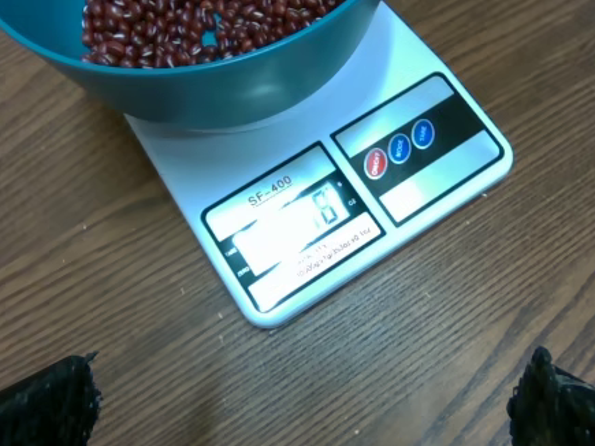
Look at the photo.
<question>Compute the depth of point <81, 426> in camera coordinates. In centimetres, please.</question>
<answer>~9.2 cm</answer>
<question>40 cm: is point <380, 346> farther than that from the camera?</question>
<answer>Nope</answer>
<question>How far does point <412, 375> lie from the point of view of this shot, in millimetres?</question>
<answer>~194 mm</answer>
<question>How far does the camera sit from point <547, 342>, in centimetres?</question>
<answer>~19.3 cm</answer>
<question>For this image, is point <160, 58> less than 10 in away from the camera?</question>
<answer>Yep</answer>
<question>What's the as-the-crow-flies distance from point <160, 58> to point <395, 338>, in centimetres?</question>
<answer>~16.8 cm</answer>
